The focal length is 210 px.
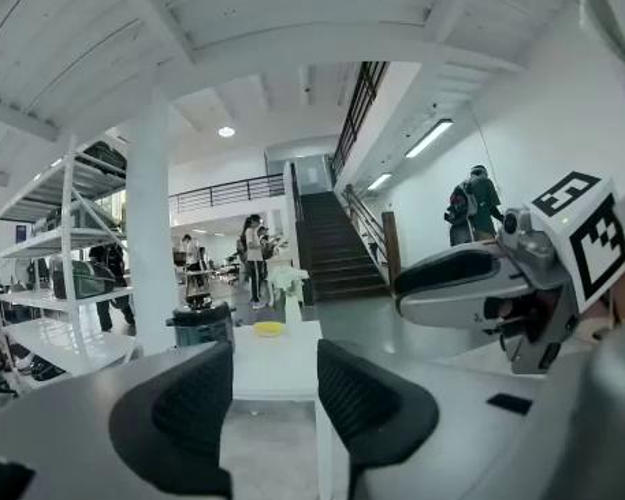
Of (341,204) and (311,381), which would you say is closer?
(311,381)

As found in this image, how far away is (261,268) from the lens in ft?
11.308

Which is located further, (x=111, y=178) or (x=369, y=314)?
(x=369, y=314)

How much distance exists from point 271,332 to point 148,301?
0.884 metres

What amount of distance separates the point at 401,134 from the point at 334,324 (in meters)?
3.190

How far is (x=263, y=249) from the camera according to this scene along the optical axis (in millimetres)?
3529

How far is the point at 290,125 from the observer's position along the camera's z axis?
6.810 metres

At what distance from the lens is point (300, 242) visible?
3.143m

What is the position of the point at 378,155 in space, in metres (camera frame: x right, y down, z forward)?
(1.291, -1.780, 3.719)

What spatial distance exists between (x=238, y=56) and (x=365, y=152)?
2760 millimetres

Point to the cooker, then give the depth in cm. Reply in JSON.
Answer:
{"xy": [197, 325], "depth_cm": 68.0}

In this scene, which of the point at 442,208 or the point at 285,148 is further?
the point at 285,148

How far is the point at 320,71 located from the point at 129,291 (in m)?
7.189

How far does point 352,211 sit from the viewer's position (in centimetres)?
523.5

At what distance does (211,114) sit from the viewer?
581.6 centimetres

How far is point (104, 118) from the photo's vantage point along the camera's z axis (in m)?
1.129

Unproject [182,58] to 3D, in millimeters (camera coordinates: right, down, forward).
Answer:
(-941, -1517, 1026)

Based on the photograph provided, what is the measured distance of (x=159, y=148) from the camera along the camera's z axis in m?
1.202
